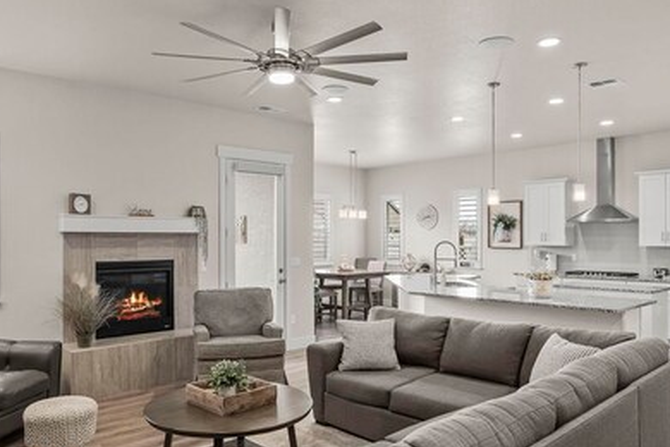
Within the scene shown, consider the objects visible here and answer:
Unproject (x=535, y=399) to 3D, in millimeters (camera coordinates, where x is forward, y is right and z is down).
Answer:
(2054, 729, 647)

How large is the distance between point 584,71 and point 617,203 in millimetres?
3714

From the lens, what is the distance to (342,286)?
9.03m

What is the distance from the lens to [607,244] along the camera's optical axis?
8288mm

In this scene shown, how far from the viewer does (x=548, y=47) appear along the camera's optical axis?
4.44 metres

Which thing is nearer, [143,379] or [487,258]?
[143,379]

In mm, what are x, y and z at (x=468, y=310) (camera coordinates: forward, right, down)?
(5253, 1226, 816)

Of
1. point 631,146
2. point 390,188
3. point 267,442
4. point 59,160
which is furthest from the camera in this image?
point 390,188

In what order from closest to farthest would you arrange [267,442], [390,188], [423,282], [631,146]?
1. [267,442]
2. [423,282]
3. [631,146]
4. [390,188]

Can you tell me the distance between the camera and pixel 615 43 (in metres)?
4.39

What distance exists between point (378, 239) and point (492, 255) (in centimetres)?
253

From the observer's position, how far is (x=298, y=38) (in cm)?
413

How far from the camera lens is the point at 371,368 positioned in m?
3.96

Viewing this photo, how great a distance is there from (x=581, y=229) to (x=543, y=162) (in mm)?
1165

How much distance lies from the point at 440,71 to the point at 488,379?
2.63 m

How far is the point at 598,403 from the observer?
2.35 meters

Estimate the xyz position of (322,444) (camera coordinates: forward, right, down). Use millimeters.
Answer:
(3648, -87, 1479)

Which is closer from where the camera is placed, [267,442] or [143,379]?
[267,442]

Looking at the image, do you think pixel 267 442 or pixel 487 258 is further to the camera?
pixel 487 258

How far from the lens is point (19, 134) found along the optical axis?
4.79 metres

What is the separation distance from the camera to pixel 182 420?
284 cm

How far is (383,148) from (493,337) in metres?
5.62

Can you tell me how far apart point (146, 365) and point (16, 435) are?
1.49 meters
